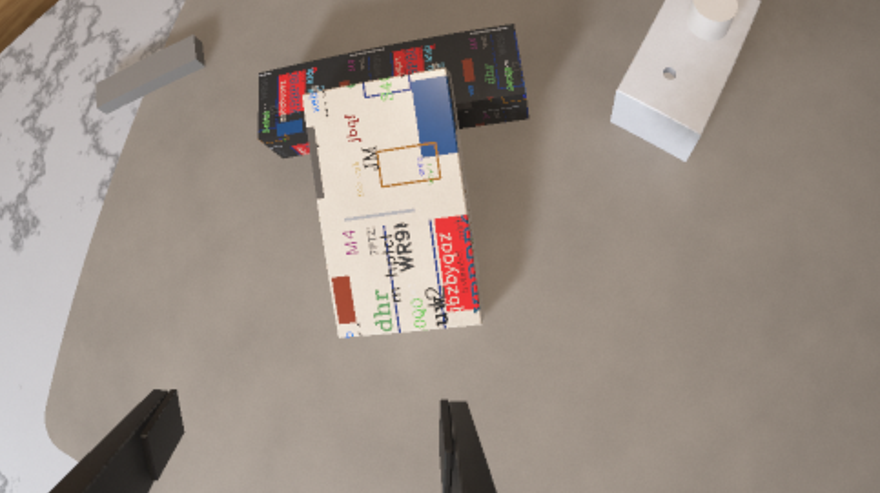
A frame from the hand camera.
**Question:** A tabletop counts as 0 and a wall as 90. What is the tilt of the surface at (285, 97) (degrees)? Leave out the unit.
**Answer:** 0

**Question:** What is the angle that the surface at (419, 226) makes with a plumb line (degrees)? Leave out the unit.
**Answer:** 72

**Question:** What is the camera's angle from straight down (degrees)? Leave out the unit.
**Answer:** 15

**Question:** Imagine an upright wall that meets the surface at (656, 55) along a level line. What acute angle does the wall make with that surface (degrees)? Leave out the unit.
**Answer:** 90

